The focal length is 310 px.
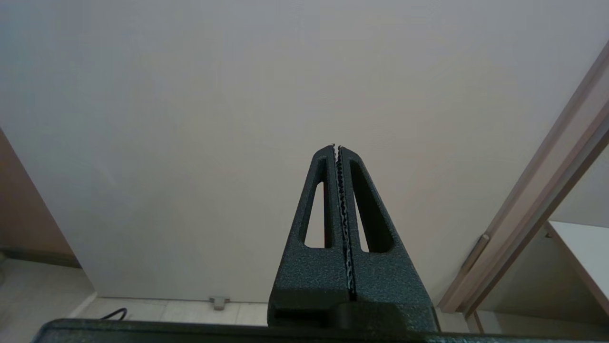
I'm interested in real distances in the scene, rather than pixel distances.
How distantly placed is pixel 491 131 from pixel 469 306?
0.521 m

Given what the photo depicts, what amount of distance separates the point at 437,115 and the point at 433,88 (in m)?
0.047

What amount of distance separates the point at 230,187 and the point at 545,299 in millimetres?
791

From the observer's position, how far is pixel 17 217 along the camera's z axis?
793 mm

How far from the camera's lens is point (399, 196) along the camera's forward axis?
597 millimetres

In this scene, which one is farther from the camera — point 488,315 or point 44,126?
point 488,315

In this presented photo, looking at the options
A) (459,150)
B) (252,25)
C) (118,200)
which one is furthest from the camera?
(118,200)

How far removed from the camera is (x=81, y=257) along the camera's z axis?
2.651 ft

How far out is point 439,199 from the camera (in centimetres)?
59.6

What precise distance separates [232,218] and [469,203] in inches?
19.14

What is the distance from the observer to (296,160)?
1.858 ft

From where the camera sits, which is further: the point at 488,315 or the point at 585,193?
the point at 488,315

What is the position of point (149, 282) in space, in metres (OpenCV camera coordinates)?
(-0.427, 0.300, 0.838)

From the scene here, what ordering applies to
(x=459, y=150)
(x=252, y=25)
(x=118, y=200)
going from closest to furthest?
(x=252, y=25) → (x=459, y=150) → (x=118, y=200)

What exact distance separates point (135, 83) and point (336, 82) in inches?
12.96

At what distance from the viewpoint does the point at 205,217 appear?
67.3 cm

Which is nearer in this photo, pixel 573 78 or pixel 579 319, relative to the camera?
pixel 573 78

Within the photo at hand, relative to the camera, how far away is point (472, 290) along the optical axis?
2.489 feet

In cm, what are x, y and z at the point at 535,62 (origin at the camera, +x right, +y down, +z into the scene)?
(32.9, -15.9, 43.3)

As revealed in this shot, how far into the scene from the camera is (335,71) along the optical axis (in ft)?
1.526

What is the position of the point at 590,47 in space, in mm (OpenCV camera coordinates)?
(390, -172, 415)

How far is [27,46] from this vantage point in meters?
0.482

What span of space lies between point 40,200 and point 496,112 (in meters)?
0.996
